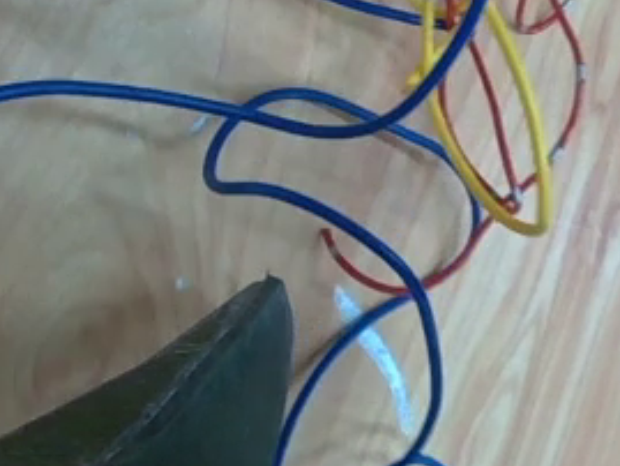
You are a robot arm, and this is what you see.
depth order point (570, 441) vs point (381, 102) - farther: point (570, 441)
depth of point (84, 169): 6 inches
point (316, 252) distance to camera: 7 inches
